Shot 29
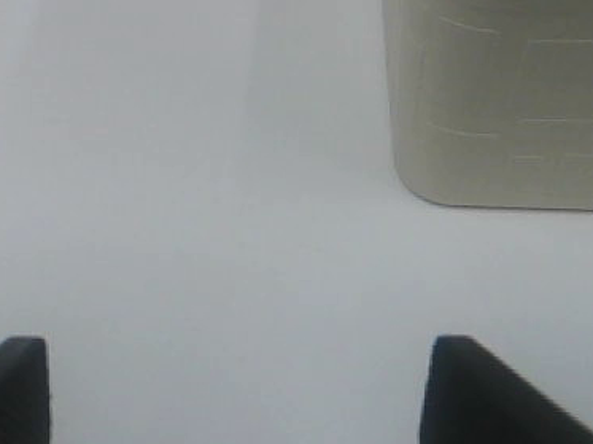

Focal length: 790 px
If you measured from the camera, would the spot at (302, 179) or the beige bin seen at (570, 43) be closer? The beige bin seen at (570, 43)
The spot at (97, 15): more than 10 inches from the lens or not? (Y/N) Y
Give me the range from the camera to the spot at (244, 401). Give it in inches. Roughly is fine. 14 inches
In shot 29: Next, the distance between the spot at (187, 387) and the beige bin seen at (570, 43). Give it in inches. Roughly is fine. 9 inches
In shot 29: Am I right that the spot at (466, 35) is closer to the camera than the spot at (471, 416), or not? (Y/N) N
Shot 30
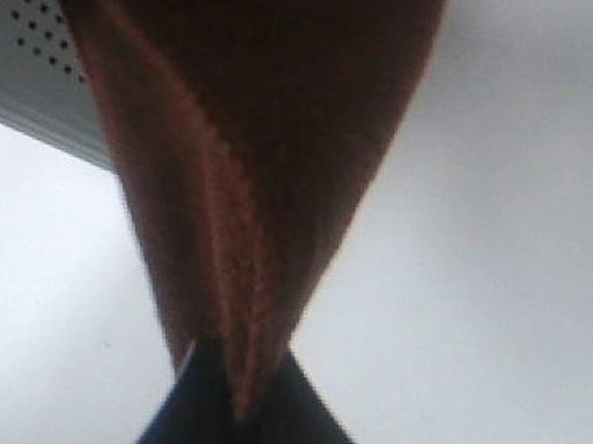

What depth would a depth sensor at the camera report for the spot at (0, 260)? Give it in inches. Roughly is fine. 19 inches
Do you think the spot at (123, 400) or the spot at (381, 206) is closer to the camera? The spot at (381, 206)
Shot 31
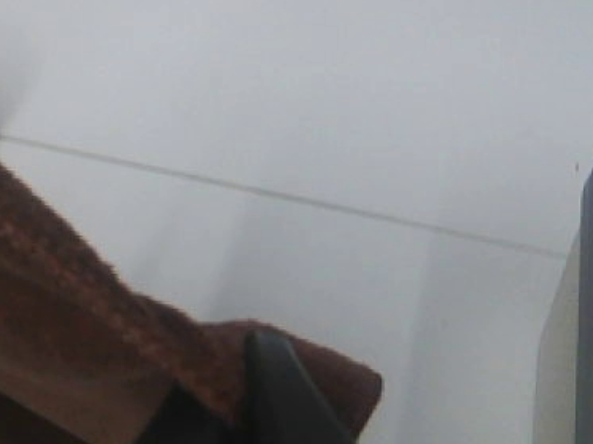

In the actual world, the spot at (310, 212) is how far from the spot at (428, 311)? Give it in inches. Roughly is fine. 5 inches
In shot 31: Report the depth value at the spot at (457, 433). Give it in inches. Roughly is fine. 23 inches
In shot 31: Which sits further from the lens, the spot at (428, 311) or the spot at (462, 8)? The spot at (462, 8)
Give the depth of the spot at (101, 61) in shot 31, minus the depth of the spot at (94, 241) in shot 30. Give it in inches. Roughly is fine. 15 inches
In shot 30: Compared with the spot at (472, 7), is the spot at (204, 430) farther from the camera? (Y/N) N
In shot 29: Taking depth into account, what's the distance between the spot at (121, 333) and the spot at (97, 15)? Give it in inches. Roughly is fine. 10 inches
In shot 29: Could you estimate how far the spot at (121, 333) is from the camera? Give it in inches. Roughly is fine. 15 inches
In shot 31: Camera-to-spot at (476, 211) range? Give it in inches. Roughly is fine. 27 inches
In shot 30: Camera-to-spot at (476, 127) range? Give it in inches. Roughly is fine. 12 inches
